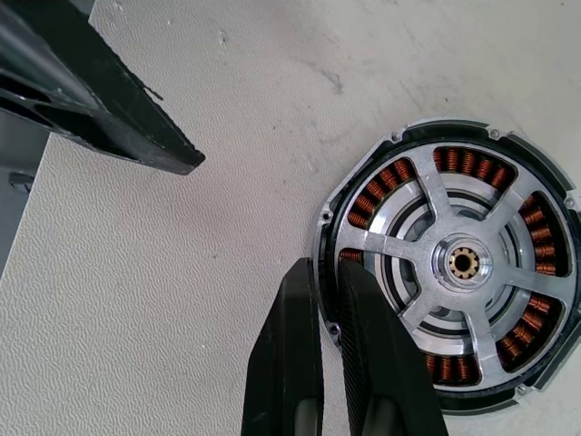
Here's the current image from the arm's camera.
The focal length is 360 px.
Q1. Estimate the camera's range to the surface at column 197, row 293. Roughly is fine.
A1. 12 cm

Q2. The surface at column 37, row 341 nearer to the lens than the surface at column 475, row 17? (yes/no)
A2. yes

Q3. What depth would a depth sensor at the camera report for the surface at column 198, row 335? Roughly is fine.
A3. 12 cm

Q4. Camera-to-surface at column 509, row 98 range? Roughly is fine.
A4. 18 cm

